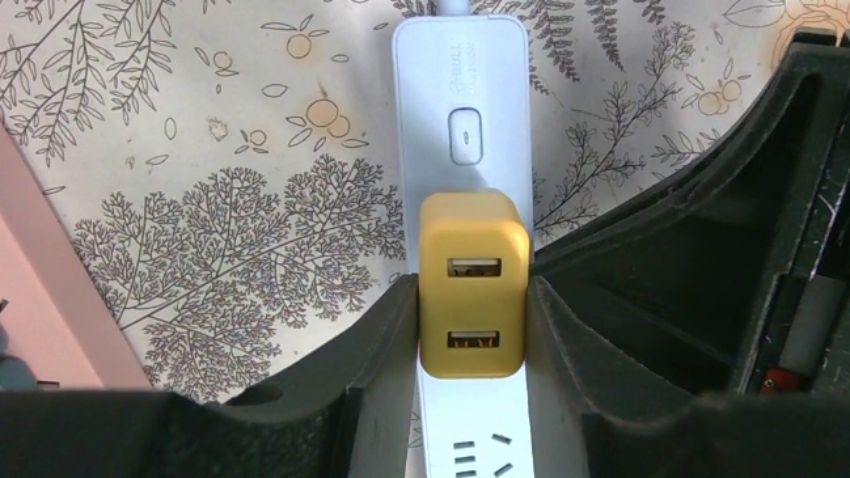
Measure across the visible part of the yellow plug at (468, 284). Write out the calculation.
True span ≈ 2.5 cm
Edge pixels: (419, 284), (527, 284)
Span in the image = 527 − 419 = 108 px
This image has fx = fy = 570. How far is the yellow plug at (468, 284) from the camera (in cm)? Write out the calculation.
Depth = focal length × true span ÷ span in the image = 570 × 2.5 ÷ 108 = 13.2 cm
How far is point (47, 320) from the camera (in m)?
0.176
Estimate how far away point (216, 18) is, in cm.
19.1
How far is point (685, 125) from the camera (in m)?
0.224
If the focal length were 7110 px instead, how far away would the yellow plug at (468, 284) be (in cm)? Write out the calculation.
Depth = focal length × true span ÷ span in the image = 7110 × 2.5 ÷ 108 = 164.6 cm
